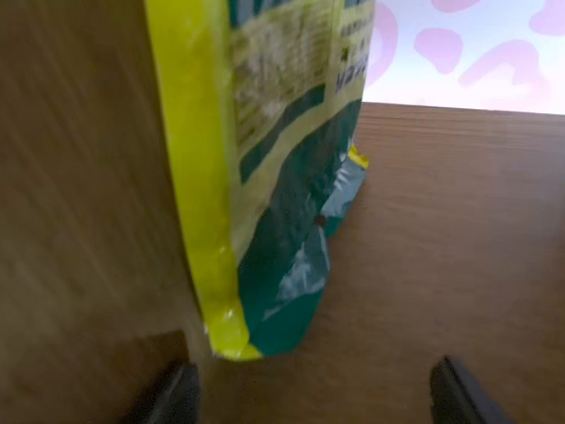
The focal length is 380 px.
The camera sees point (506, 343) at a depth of 12.6 centimetres.
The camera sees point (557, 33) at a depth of 25.9 centimetres.
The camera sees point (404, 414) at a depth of 11.9 centimetres.
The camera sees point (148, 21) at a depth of 6.1 centimetres.
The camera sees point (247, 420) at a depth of 12.3 centimetres.
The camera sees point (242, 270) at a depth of 9.7 centimetres.
